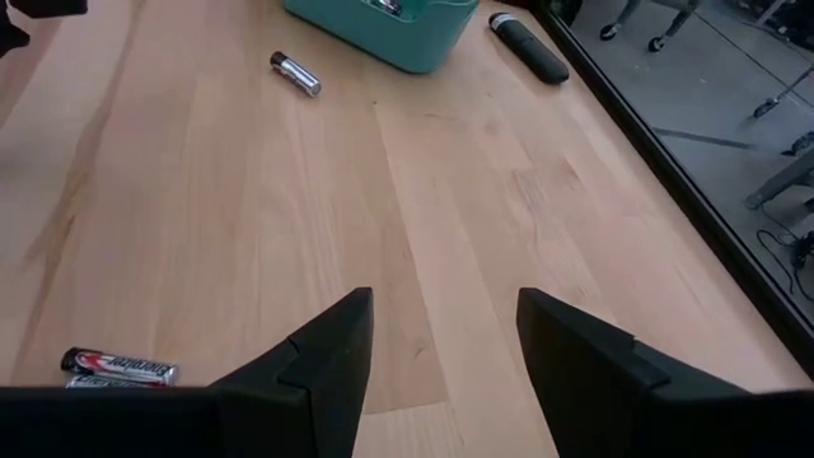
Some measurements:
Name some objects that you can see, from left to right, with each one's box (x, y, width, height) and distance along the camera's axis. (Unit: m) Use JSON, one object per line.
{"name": "black and silver battery", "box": [271, 51, 51, 46], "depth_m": 0.338}
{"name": "teal plastic basket", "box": [285, 0, 192, 74], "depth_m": 0.372}

